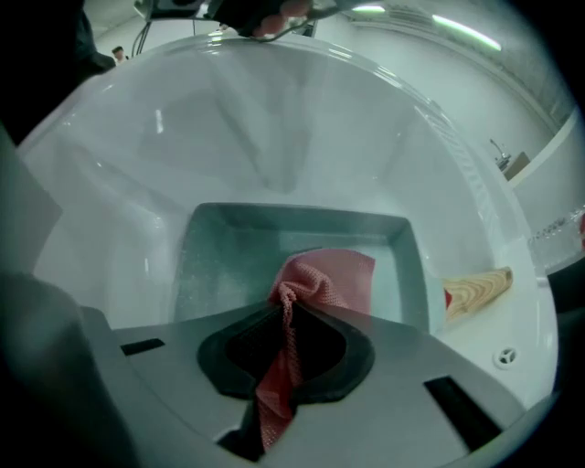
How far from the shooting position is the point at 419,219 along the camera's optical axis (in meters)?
0.151

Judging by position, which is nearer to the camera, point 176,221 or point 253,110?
point 253,110

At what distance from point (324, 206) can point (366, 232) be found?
0.193 feet

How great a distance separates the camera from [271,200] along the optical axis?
162 mm

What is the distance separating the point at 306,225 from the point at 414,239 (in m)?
0.102

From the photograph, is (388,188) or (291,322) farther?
(388,188)

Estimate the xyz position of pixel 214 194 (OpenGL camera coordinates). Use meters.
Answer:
(-0.086, 0.043, -0.142)

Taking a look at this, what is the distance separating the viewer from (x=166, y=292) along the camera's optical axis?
10.4cm

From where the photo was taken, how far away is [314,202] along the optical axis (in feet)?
0.542

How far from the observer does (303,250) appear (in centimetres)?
13.3

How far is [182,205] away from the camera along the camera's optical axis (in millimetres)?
128

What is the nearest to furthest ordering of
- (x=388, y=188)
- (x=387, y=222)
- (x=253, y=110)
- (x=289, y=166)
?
1. (x=253, y=110)
2. (x=387, y=222)
3. (x=289, y=166)
4. (x=388, y=188)

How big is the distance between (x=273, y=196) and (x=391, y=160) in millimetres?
179

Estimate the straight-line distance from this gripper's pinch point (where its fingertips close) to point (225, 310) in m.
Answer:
0.054

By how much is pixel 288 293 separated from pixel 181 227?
0.427 feet

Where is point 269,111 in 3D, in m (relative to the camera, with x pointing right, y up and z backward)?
(-0.018, 0.104, -0.095)

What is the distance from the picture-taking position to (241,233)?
140 millimetres

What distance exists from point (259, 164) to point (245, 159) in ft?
0.051

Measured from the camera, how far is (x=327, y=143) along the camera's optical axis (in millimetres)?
134

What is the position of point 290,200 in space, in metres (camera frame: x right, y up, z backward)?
(-0.001, 0.039, -0.165)

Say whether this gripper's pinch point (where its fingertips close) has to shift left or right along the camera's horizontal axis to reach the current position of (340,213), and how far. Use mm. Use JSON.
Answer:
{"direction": "right", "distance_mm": 50}

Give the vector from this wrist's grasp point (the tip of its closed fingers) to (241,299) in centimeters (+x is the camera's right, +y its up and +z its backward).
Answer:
(-3.7, -0.7, -0.7)

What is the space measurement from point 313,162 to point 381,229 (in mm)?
105

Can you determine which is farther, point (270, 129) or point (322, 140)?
point (322, 140)

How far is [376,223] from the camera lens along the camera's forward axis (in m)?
0.119

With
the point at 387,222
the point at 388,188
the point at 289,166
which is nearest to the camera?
the point at 387,222

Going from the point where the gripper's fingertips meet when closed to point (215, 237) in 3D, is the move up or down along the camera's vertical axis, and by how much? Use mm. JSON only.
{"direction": "up", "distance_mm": 49}
